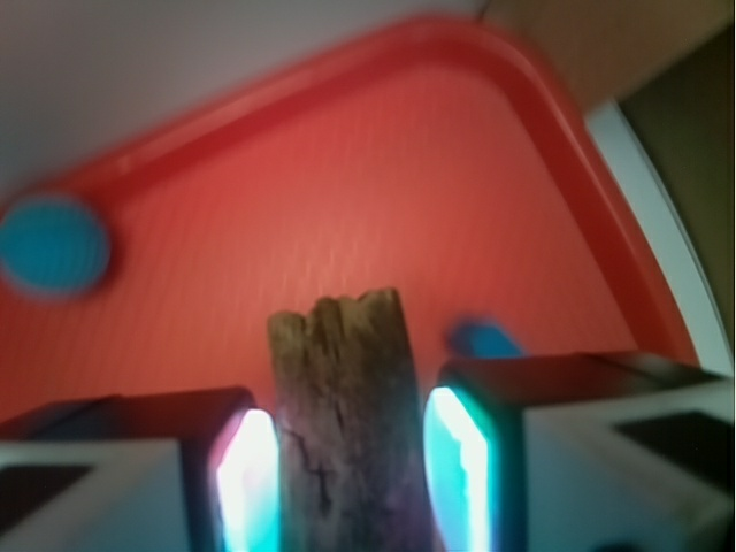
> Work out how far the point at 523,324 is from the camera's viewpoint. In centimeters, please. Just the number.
17.4
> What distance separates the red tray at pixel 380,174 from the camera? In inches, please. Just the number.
6.9
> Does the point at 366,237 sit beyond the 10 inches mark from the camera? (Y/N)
N
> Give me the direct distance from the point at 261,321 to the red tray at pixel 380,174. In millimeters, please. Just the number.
85
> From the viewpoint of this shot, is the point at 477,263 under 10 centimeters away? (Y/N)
N
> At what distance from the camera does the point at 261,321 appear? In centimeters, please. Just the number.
16.6
